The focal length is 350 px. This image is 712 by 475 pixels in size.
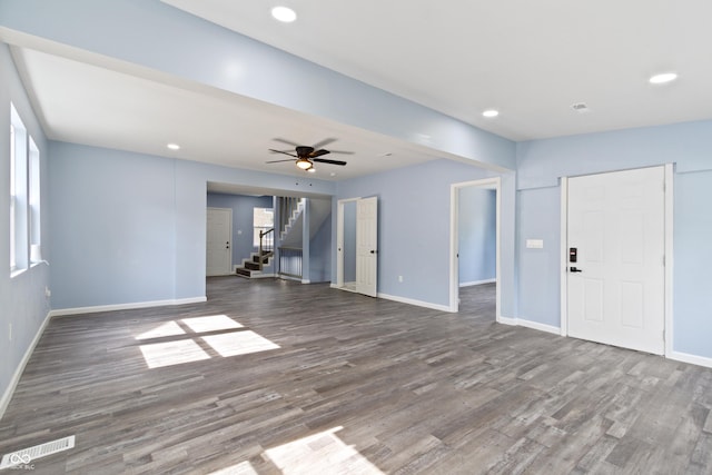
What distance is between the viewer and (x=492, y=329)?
493cm

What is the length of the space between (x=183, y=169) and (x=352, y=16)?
17.3ft

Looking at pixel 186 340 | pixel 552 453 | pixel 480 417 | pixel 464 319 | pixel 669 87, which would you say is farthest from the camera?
pixel 464 319

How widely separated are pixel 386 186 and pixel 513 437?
18.3 feet

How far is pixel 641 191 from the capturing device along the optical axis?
162 inches

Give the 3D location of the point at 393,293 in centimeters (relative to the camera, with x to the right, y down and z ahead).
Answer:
(76, 114, 712)

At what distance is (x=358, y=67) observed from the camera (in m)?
2.90

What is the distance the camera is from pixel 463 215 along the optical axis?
30.3 feet

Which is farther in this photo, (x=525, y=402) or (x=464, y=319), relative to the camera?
(x=464, y=319)

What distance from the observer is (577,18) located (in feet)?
7.26

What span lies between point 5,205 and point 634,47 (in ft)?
15.2

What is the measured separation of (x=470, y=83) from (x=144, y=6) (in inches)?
101

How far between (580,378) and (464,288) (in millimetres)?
5516

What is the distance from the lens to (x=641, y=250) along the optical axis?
13.5 feet

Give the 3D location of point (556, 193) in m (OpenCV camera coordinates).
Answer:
(2.80, -0.62, 4.84)

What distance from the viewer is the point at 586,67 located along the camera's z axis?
282cm

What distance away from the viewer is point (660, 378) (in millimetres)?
3307

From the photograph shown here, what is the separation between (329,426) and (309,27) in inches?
107

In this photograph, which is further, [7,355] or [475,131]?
[475,131]

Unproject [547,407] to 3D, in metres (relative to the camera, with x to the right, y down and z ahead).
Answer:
(1.47, 1.31, 2.67)

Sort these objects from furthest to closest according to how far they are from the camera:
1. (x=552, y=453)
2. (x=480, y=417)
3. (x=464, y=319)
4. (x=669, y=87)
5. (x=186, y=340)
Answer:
(x=464, y=319) > (x=186, y=340) > (x=669, y=87) > (x=480, y=417) > (x=552, y=453)

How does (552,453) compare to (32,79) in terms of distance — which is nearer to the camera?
(552,453)

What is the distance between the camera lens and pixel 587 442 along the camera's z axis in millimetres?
2240
